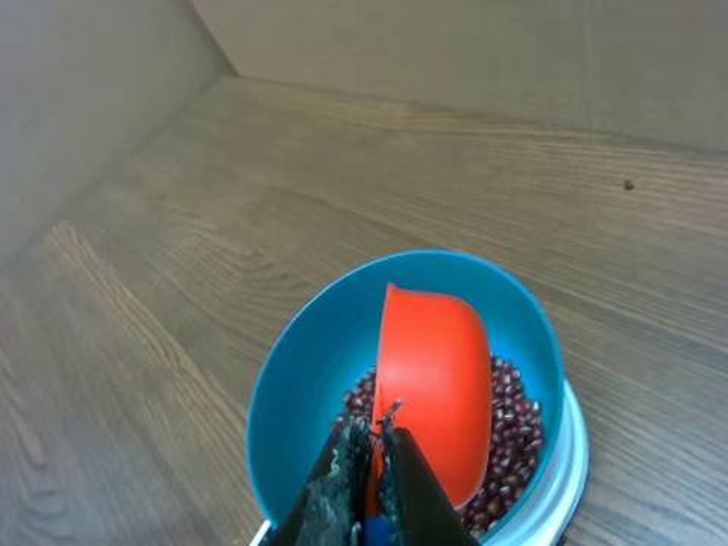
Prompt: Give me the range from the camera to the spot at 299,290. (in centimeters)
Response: Its depth is about 47 cm.

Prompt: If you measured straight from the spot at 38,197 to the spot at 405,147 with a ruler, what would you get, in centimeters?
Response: The distance is about 65 cm.

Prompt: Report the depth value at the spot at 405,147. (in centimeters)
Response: Depth: 54 cm.

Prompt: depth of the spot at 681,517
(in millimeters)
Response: 244 mm.

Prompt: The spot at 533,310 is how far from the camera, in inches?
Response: It's 9 in away.

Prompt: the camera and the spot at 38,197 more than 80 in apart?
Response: no

